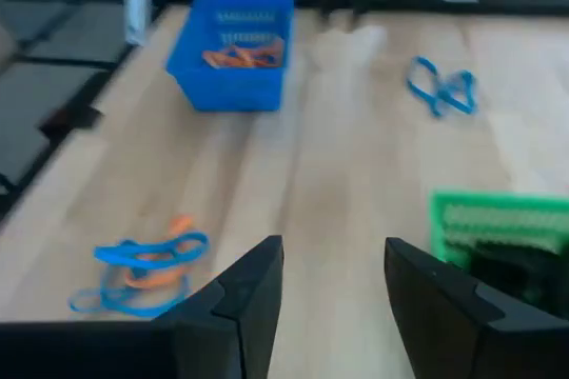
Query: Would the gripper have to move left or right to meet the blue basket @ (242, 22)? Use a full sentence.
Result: The side of the gripper that the blue basket @ (242, 22) is on is the left.
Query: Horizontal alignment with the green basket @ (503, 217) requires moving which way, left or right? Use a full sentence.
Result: Relative to the gripper, the green basket @ (503, 217) is on the right.
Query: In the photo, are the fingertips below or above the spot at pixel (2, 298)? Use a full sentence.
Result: In the photo, the fingertips are above the spot at pixel (2, 298).
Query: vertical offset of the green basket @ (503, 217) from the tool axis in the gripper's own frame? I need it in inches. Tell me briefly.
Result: Shift 1.6 inches down.
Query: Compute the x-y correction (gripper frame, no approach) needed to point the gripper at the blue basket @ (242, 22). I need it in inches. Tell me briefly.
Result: Move the gripper 3.4 inches left and 4.1 inches up.
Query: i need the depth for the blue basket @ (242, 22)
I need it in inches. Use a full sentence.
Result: Seen from the camera, the blue basket @ (242, 22) lies at a depth of 16.3 inches.
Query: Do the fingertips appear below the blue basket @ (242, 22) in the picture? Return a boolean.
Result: True.
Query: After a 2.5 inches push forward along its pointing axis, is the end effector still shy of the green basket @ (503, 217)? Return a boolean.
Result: true
